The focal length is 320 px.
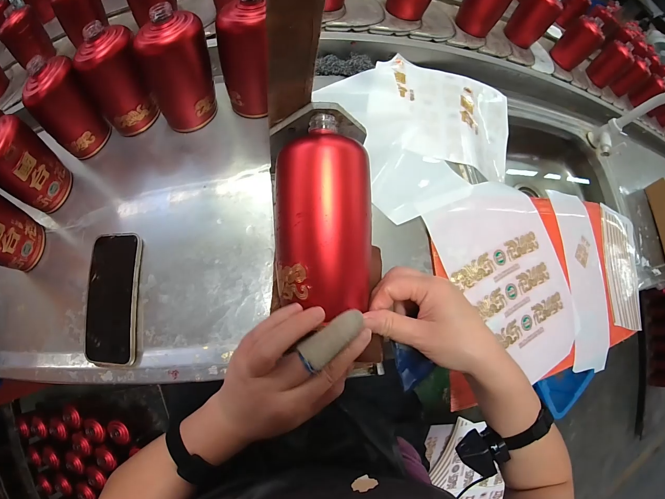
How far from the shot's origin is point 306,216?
0.260 meters

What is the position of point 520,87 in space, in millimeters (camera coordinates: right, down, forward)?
(389, -352, 533)

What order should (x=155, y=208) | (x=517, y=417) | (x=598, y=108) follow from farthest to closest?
1. (x=598, y=108)
2. (x=155, y=208)
3. (x=517, y=417)

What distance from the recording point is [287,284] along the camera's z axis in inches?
10.10

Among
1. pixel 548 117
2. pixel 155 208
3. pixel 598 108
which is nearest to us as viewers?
pixel 155 208

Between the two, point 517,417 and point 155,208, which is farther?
point 155,208

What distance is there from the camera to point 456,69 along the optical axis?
497 mm

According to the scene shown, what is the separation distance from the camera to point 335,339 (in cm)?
22.7

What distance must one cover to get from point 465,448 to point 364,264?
20.5 cm

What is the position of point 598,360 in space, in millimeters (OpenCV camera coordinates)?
(453, 176, 382)

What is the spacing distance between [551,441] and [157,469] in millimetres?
397

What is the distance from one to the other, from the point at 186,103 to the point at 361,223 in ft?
0.891

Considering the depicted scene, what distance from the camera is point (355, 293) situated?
0.269 metres

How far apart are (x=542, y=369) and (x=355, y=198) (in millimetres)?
361

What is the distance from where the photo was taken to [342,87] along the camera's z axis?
44.7 cm

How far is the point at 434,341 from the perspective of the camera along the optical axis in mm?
241

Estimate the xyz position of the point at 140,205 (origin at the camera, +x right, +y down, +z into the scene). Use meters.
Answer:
(-0.244, -0.061, 0.357)

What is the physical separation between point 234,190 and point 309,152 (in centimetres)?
15.4

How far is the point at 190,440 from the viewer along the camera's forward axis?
9.38 inches

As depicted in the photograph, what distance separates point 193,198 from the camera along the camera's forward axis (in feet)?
1.203

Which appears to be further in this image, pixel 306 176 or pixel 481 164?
pixel 481 164

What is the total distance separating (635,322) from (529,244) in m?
0.356
